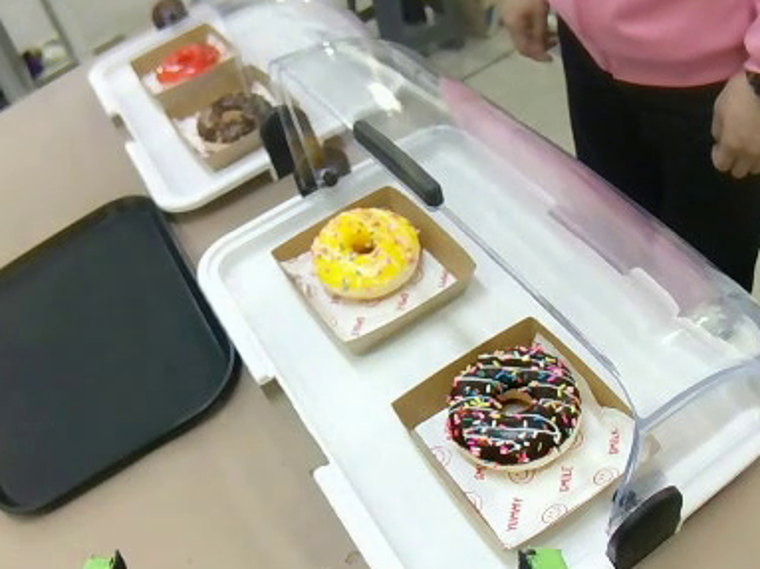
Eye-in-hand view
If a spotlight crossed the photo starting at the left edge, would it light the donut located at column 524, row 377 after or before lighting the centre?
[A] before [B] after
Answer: B
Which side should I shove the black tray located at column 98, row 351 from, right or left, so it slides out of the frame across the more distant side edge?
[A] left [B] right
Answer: A
